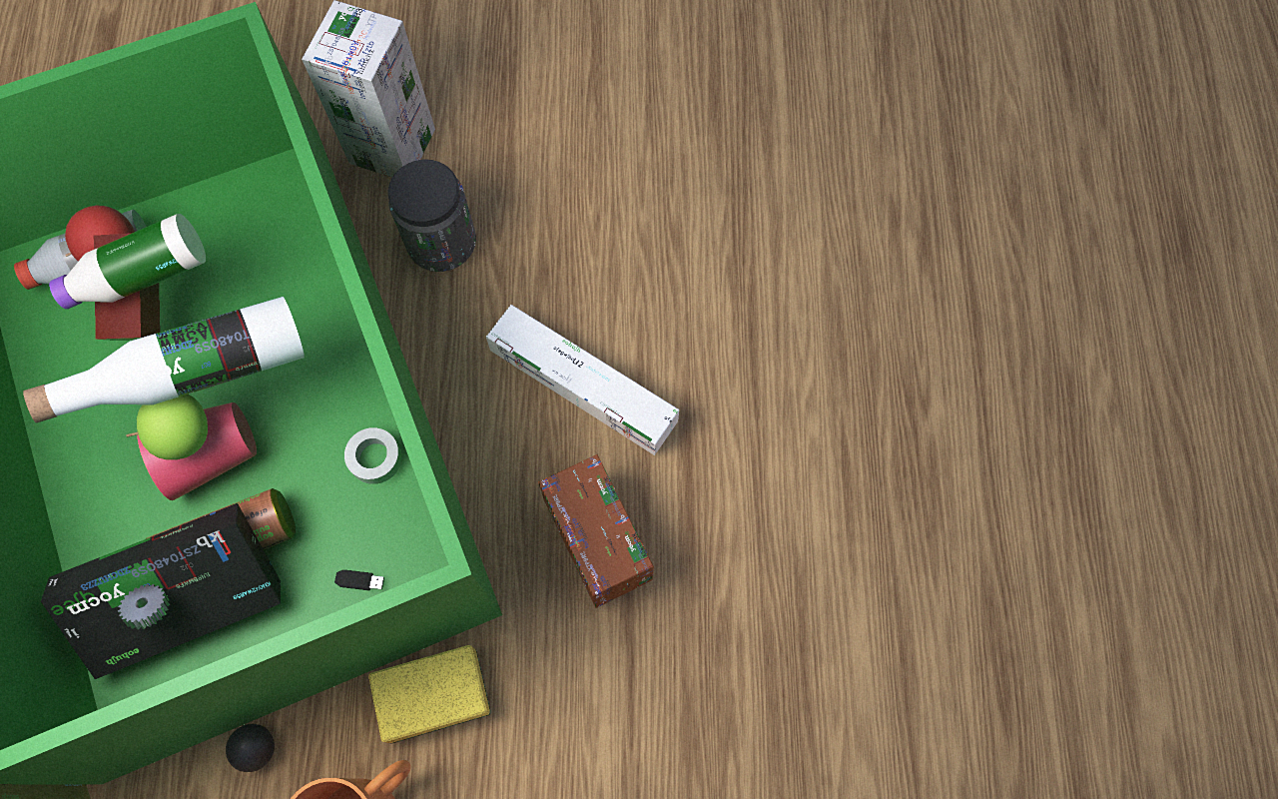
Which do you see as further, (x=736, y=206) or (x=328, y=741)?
(x=736, y=206)

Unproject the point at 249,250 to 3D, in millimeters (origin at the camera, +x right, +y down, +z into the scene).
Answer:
(-429, -164, 1207)

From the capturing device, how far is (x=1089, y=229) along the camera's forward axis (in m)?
1.224

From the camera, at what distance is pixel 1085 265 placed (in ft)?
3.966

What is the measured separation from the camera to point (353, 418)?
1142 millimetres

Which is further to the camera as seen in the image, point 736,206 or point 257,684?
point 736,206

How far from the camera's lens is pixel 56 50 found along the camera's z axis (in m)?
1.296

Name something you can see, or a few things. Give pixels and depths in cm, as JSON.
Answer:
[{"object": "box", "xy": [596, 530], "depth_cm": 103.3}, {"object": "bottle", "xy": [131, 264], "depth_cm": 101.2}]

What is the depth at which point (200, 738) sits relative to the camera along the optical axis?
1019 mm

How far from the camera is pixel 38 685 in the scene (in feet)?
3.120

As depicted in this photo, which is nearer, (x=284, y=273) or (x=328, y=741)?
(x=328, y=741)

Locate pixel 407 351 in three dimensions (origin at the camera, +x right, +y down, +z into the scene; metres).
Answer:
(-0.247, -0.052, 1.171)

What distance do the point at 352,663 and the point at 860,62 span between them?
2.875 ft

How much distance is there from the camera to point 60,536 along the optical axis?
109.9 cm

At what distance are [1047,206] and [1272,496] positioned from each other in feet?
1.263

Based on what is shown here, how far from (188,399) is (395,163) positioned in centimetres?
35.4

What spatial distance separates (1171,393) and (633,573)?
1.997 feet

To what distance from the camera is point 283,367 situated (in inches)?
45.71
